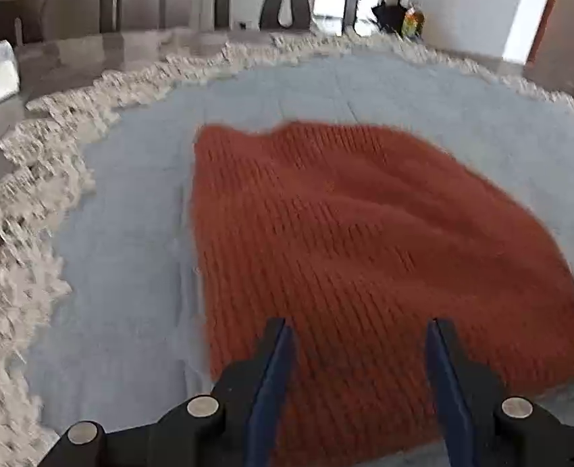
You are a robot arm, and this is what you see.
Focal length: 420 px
Q1. depth from camera for the rust knit garment at (362, 268)
Give it in meters.
A1. about 0.168 metres

Q2. what depth is pixel (119, 99) at
Give it in meters.
A2. about 0.332 metres

Q3. Which object has the greater depth, pixel (230, 274) or pixel (414, 92)?
A3. pixel (414, 92)

Q4. Taking 0.7 metres as the threshold, is pixel (513, 140) beyond it from the camera? Yes or no?
A4. no

Q5. What depth would a depth sensor at the camera report for pixel (171, 212) (meters)?
A5. about 0.234 metres

Q6. Measure the straight-line distance from pixel (513, 140) to pixel (171, 212). Give it in meters.
A6. about 0.320 metres

